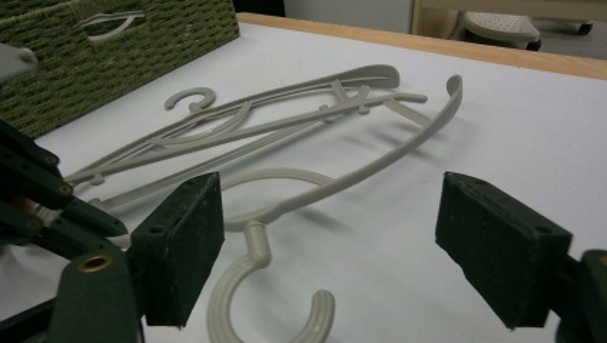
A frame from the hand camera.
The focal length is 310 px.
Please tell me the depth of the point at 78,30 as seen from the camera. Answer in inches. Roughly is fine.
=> 15 inches
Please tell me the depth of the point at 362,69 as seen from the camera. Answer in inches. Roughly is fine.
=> 13 inches
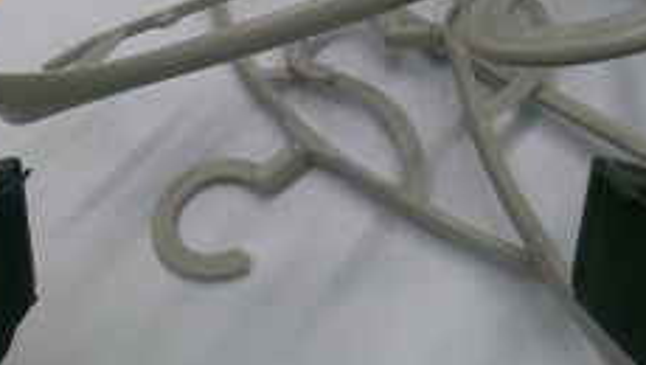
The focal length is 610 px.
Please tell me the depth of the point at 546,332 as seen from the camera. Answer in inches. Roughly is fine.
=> 10 inches
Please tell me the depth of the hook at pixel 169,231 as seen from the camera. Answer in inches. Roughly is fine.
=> 11 inches
